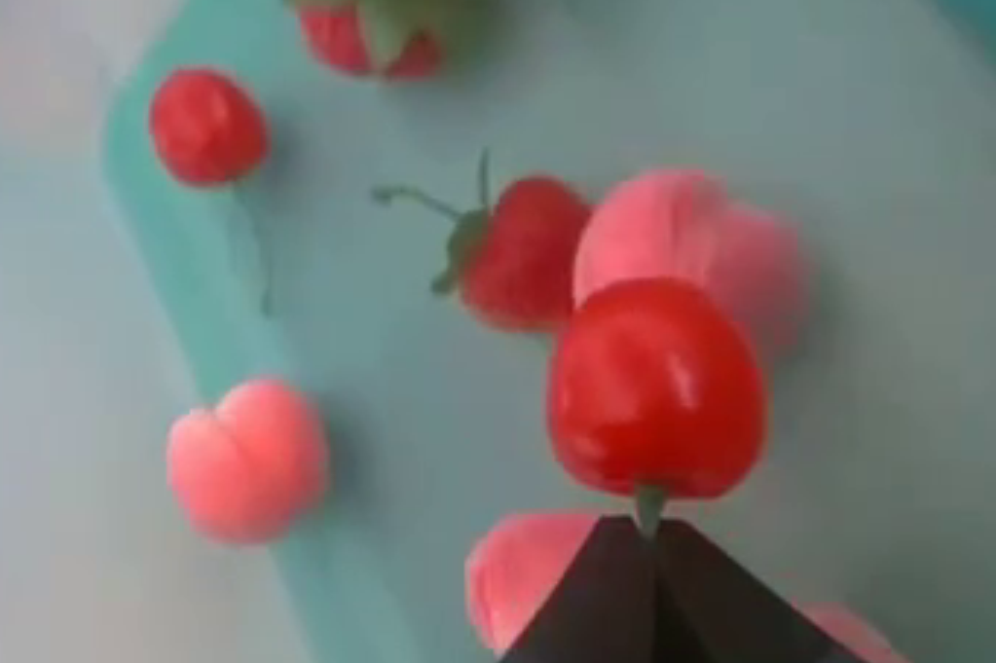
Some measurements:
Turn the picture upside down. Is the round red fruit @ (208, 129) now to the left or right of the small strawberry @ (509, 270)?
Answer: right
In this photo, which edge of the small strawberry @ (509, 270) faces toward the round red fruit @ (208, 129): left or right?
Answer: left
